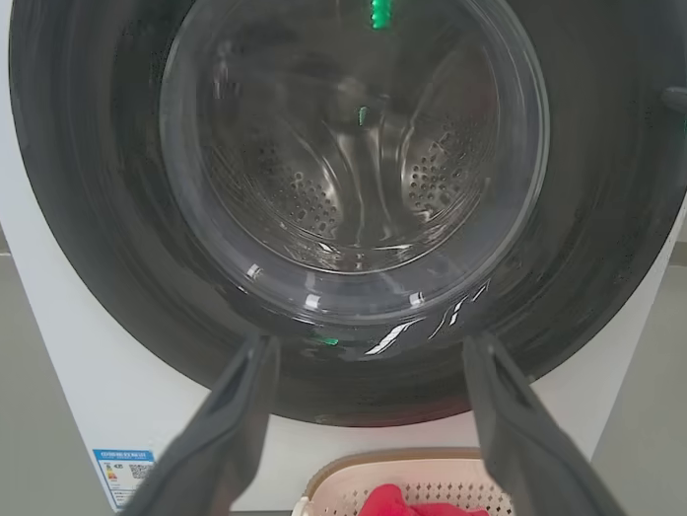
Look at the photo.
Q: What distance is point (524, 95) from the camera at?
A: 39.8cm.
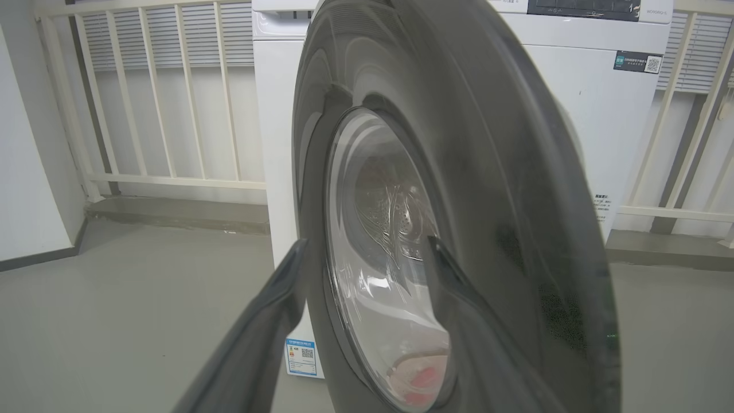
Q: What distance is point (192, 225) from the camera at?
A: 126.4cm.
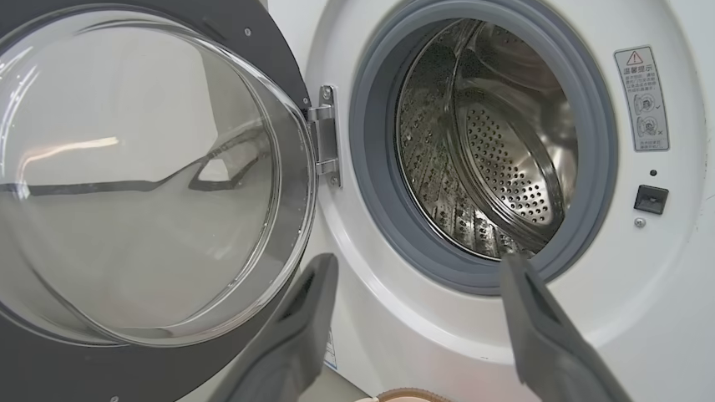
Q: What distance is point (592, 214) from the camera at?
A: 35.6cm.
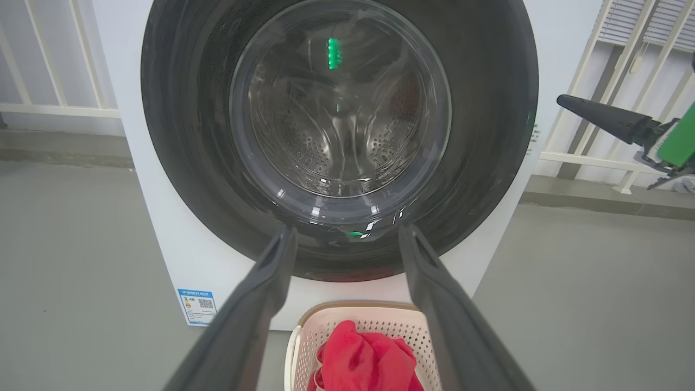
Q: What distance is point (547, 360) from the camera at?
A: 63.2cm.
